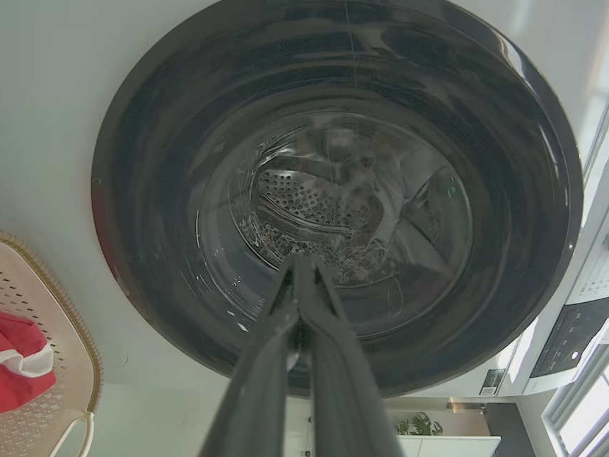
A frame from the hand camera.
> Nearer to camera: the spot at pixel (243, 155), or the spot at pixel (227, 61)?
spot at pixel (227, 61)
> How far does the spot at pixel (243, 155) sit from the spot at pixel (227, 61) in cm? Number only.
9.4
> What's the distance to the spot at pixel (568, 178) from the camera position in cm? Number only.
29.9
> Farther one, the spot at pixel (448, 11) or the spot at pixel (517, 380)?
spot at pixel (517, 380)
> Measure the spot at pixel (517, 380) to the spot at pixel (568, 178), straight line. In cm, please. Number only.
35.8
> Which one is more distant from the lens: the spot at pixel (153, 139) or the spot at pixel (602, 243)?
spot at pixel (602, 243)
> How far would I have to move to get from the spot at pixel (602, 243) to the spot at pixel (153, 139) in a straight line in cm? Number only.
50.4
